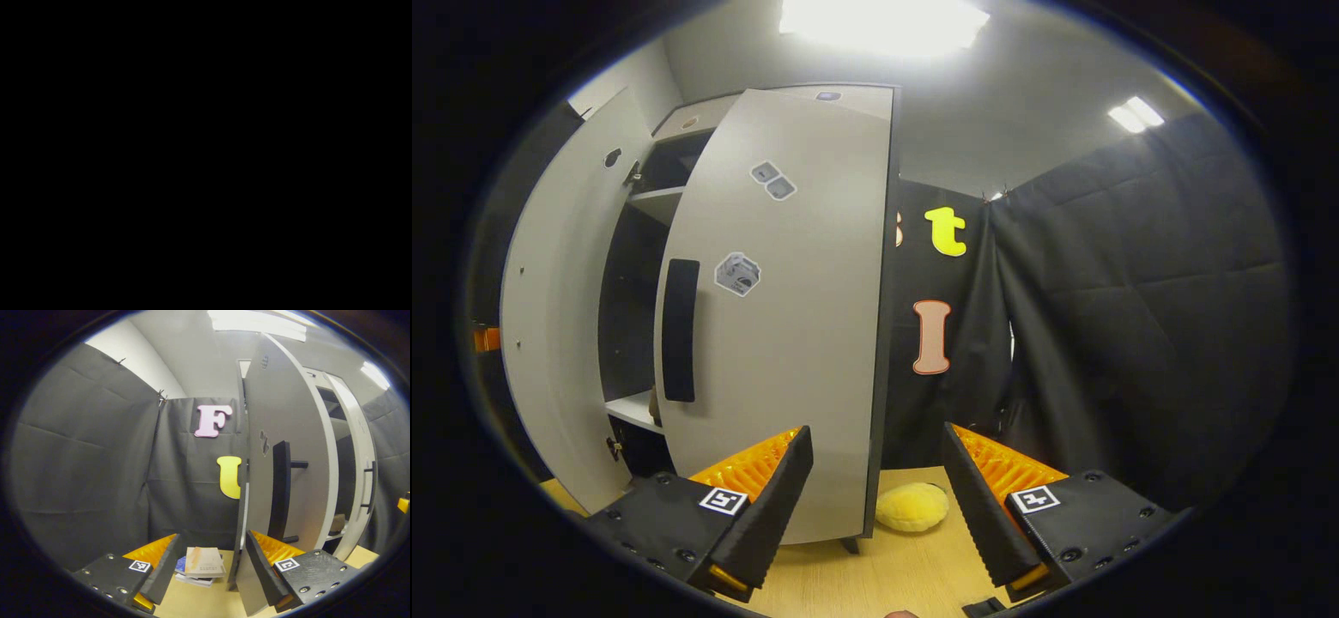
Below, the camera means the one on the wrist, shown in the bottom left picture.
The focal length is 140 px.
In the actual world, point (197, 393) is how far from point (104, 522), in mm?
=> 3107 mm.
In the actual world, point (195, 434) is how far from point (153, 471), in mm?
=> 460 mm.
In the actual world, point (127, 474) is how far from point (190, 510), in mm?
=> 513 mm.
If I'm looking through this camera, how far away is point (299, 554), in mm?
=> 64 mm.
